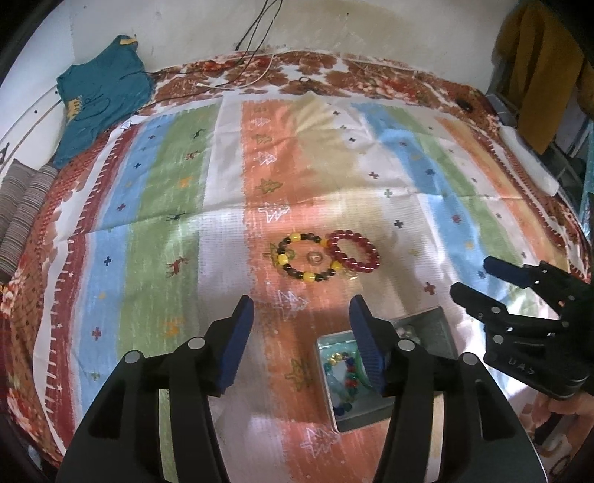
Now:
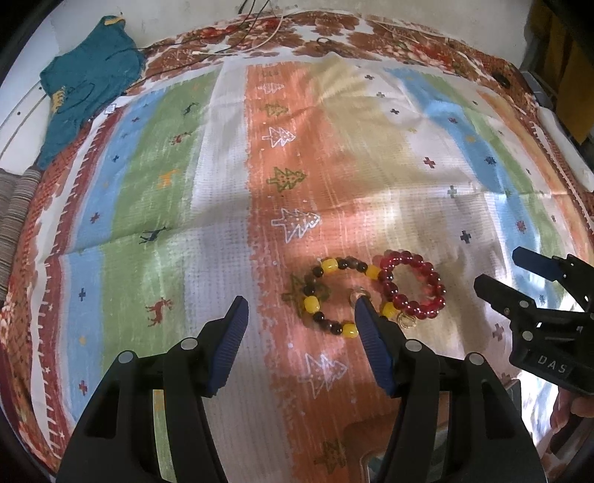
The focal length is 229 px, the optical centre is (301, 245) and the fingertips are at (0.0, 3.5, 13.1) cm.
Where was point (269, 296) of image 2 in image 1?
[255, 254]
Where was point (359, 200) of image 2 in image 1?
[316, 198]
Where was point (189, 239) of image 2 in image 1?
[203, 218]
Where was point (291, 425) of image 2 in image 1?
[268, 340]
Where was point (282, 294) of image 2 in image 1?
[264, 253]
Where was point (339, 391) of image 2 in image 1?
[302, 318]
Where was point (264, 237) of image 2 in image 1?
[253, 219]
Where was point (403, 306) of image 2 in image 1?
[345, 262]
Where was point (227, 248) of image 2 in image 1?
[229, 225]
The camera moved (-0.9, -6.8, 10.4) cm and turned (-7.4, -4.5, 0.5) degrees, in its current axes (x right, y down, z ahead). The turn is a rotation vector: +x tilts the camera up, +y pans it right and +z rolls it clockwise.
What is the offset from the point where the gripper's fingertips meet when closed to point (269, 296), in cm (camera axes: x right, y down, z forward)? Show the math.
In image 1: (255, 254)
Lens distortion: small
With the camera's turn undone = (255, 254) rotated by (7.4, 4.5, -0.5) degrees = (273, 225)
Parallax in y = 225 − 296 = -71 px
Pixels from centre = 225 − 245 = -20 px
Depth = (focal length × move down − pixels from centre × move ahead) / parallax = (229 × (-6.8) − (-20) × 10.4) / (-71) = (-1557.2 − (-208)) / (-71) = -1349.2 / (-71) = 19.0 cm
Right of the camera ≈ -2.7 cm
Down from the camera ≈ 4.4 cm
From the fingertips = (right, down, depth) − fingertips = (-2.7, 4.4, 19.0) − (0.0, 3.5, 13.1) = (-2.7, 0.9, 5.9) cm
Between the fingers? no
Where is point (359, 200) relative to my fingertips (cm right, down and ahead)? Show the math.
In image 1: (316, 198)
Lens distortion: small
With the camera's turn undone = (316, 198) rotated by (7.4, 4.5, -0.5) degrees = (335, 165)
Parallax in y = 165 − 200 = -35 px
Pixels from centre = 165 − 245 = -80 px
Depth = (focal length × move down − pixels from centre × move ahead) / parallax = (229 × (-6.8) − (-80) × 10.4) / (-35) = (-1557.2 − (-832)) / (-35) = -725.2 / (-35) = 20.7 cm
Right of the camera ≈ 5.6 cm
Down from the camera ≈ -4.2 cm
From the fingertips = (right, down, depth) − fingertips = (5.6, -4.2, 20.7) − (0.0, 3.5, 13.1) = (5.6, -7.7, 7.6) cm
Between the fingers? no
